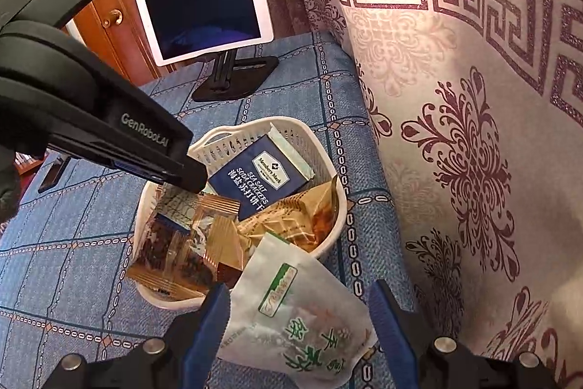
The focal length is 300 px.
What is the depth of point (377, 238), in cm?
23.5
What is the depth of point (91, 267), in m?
0.308
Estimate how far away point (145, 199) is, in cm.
24.7
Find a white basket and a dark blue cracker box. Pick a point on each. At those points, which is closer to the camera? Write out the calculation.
White basket: pixel (219, 146), depth ≈ 27.9 cm
Dark blue cracker box: pixel (267, 172), depth ≈ 22.4 cm
Depths: 22.4 < 27.9
Closer: dark blue cracker box
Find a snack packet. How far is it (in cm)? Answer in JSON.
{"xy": [302, 218], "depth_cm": 18.8}
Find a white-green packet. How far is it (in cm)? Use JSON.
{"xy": [295, 322], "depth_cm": 15.9}
